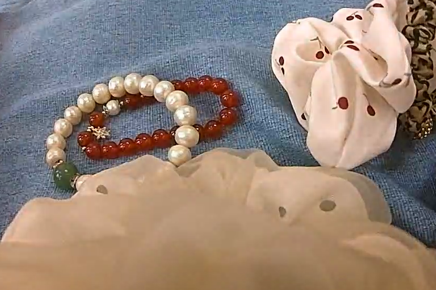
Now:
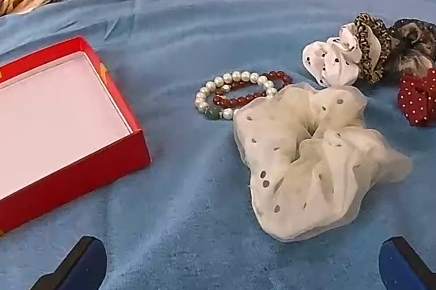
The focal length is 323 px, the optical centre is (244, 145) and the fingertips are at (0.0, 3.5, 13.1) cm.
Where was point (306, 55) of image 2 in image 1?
[278, 51]
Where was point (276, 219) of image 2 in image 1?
out of view
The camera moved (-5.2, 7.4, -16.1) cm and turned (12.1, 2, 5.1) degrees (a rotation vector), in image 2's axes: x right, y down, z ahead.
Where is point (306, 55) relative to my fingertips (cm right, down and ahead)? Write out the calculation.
In image 1: (278, 51)
Lens distortion: small
Without the rotation = (278, 51) rotated by (-12.1, -2, -5.1) degrees = (260, 120)
Parallax in y = 120 - 55 = 65 px
Pixels from centre = 120 - 145 = -25 px
Depth = (focal length × move down - pixels from centre × move ahead) / parallax = (323 × 7.4 - (-25) × (-16.1)) / 65 = (2390.2 - 402.5) / 65 = 1987.7 / 65 = 30.6 cm
Right of the camera ≈ 6.1 cm
Down from the camera ≈ -8.9 cm
From the fingertips = (right, down, depth) - fingertips = (6.1, -8.9, 30.6) - (0.0, 3.5, 13.1) = (6.1, -12.4, 17.5) cm
Between the fingers? no
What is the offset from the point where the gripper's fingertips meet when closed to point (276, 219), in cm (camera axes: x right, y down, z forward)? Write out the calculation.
In image 1: out of view, so can't triangulate
Depth by eye ≈ 16.4 cm
Right of the camera = (x - centre x) × depth / focal length = (276 - 244) × 16.4 / 323 = 1.6 cm
Down from the camera = (y - centre y) × depth / focal length = (219 - 145) × 16.4 / 323 = 3.8 cm
From the fingertips = (right, down, depth) - fingertips = (1.6, 3.8, 16.4) - (0.0, 3.5, 13.1) = (1.6, 0.3, 3.3) cm
Between the fingers? no
